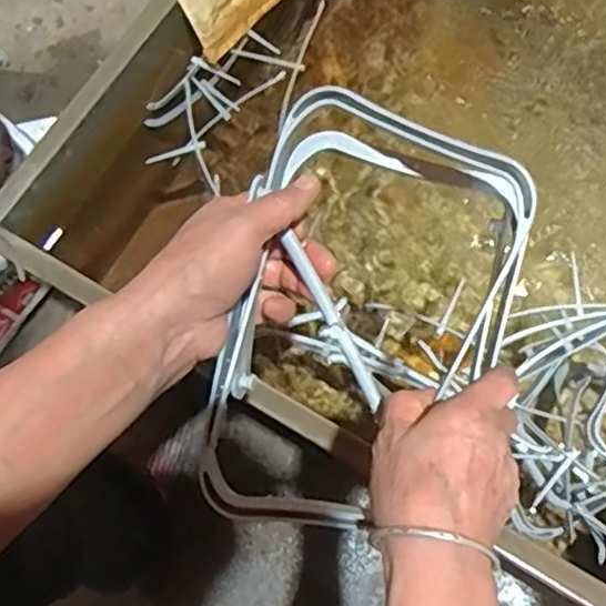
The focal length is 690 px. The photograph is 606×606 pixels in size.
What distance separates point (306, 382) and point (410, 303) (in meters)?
0.152

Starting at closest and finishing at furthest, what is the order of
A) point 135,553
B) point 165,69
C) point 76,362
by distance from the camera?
point 76,362 → point 135,553 → point 165,69

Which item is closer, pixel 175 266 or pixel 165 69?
pixel 175 266

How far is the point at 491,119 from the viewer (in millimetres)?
721

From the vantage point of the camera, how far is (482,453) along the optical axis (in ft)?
1.118

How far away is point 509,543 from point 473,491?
23.9 centimetres

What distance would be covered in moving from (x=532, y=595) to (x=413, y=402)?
50.7 centimetres

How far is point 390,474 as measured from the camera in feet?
1.124

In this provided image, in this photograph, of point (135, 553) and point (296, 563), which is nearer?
point (135, 553)

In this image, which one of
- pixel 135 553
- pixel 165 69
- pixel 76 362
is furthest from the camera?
pixel 165 69

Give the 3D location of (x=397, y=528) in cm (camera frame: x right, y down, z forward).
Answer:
(4.6, 10.8, 32.3)

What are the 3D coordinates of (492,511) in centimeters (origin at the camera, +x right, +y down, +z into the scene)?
(9.6, 10.6, 34.1)

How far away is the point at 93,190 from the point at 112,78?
12.2 cm

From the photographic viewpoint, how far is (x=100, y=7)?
1.054 metres

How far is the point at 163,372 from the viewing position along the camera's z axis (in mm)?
363

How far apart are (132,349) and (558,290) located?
45.8 cm

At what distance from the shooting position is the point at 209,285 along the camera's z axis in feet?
1.146

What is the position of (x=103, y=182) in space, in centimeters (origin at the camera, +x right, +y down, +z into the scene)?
(-21.0, -12.7, 75.1)

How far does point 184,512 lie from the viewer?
0.825 m

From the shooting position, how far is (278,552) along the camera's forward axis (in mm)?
807

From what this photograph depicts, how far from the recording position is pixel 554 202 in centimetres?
68.6

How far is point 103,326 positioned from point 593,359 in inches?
23.51
